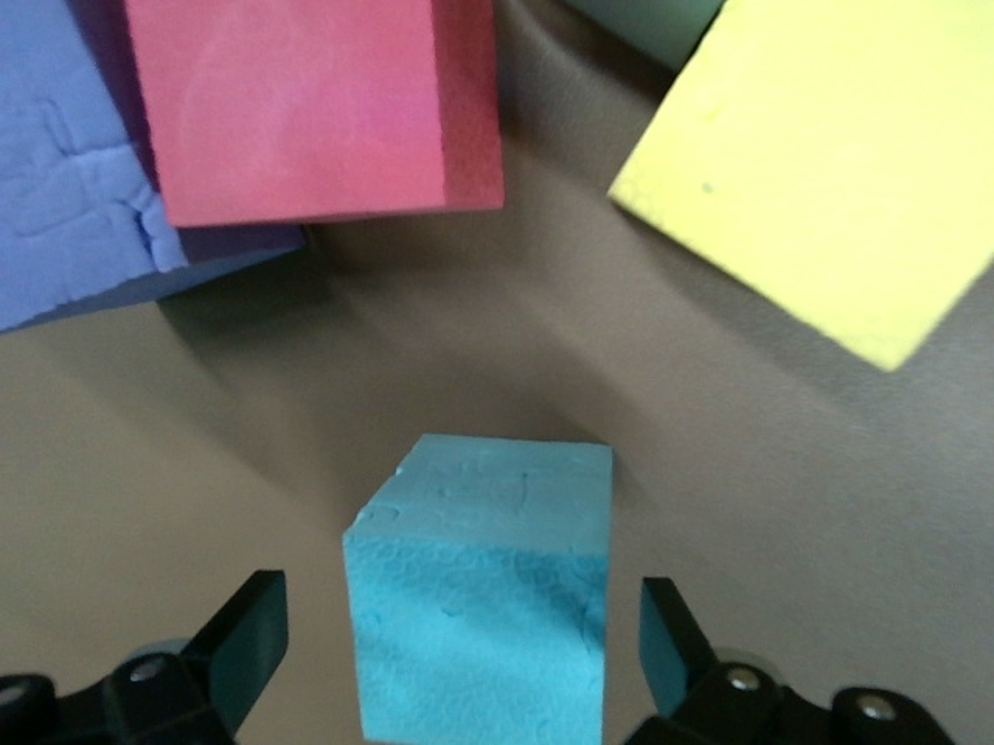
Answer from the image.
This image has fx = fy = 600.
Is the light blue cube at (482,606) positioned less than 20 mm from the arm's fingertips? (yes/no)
No.
